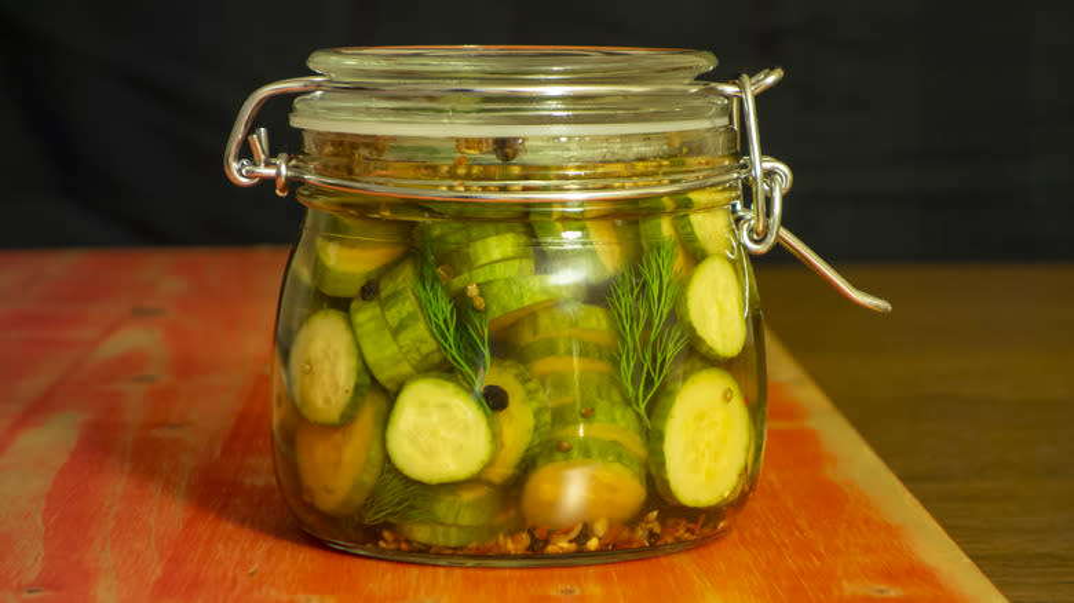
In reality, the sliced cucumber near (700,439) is 0.031 m wide.
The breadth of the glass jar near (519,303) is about 0.114 m.
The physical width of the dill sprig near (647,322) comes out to 0.015 m.
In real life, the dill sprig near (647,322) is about 0.040 m long.
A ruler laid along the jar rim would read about 0.090 m.
